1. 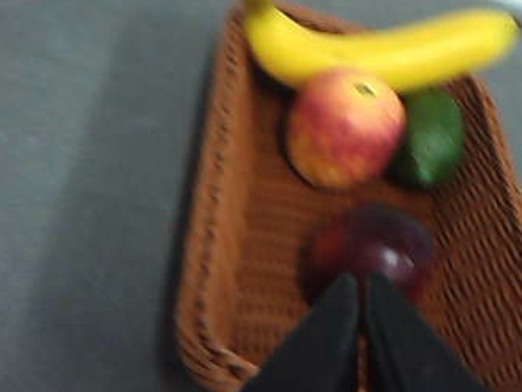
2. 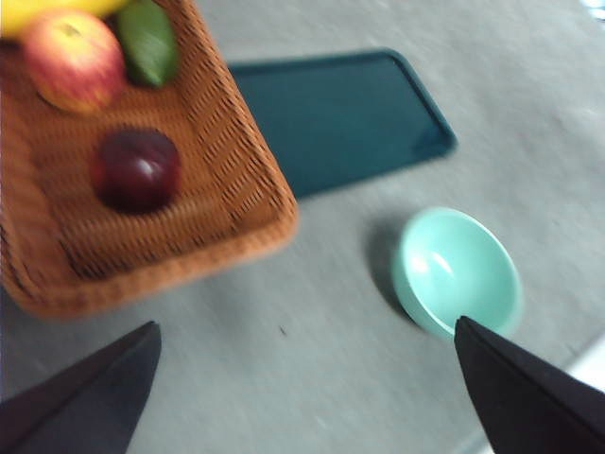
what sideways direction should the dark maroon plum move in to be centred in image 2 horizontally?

right

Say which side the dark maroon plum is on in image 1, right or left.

right

